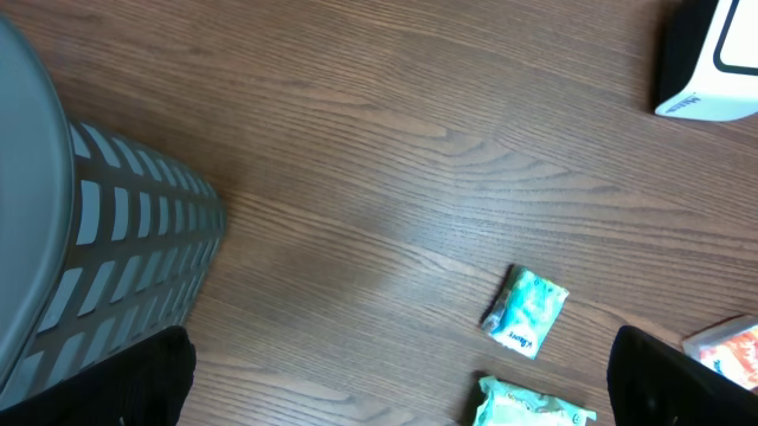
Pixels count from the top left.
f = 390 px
quick one: does the grey slatted bin @ [114, 214] move right or left to get to the small teal packet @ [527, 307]? right
In the image, going from the grey slatted bin @ [114, 214] to the small teal packet, is the direction up or down? down
depth check: moving the grey slatted bin @ [114, 214] to the small teal packet, does it go closer to the camera or farther from it? farther
is the small teal packet more than 100 millimeters across
Reply YES or NO. NO
